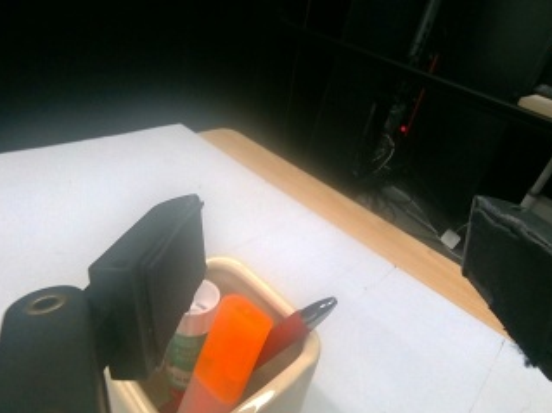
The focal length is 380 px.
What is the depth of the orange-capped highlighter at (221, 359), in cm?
16.9
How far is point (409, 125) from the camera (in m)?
1.919
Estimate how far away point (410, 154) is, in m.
1.954
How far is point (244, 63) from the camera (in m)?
1.277
